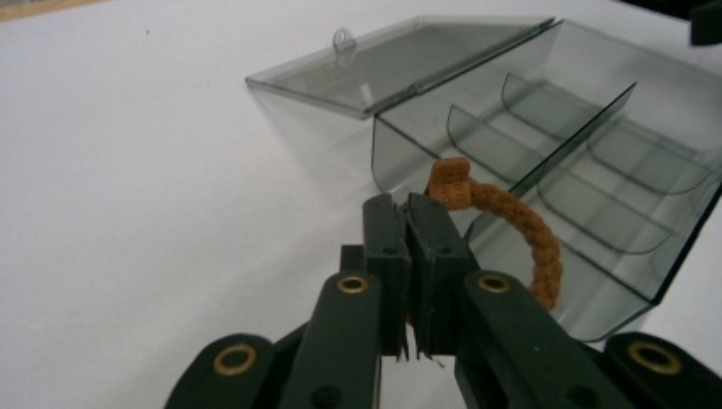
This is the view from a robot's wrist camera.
Is the spot at pixel (700,50) at less than 19 cm from the camera? Answer in JSON.
=> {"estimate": false}
I need to know which is nearer the camera, the spot at pixel (574,225) or the spot at pixel (166,108). Answer in JSON.
=> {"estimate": "spot at pixel (574,225)"}
I need to know which of the spot at pixel (87,285) and the spot at pixel (120,145) is farther from the camera. Answer in JSON.
=> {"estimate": "spot at pixel (120,145)"}
For the log: distance between the spot at pixel (104,89) and the spot at pixel (87,285)? Measure in cm. A rough figure will do. Answer in JSON.
=> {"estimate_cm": 15}
the spot at pixel (203,138) further than 43 cm from cam
Answer in JSON.
=> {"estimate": false}
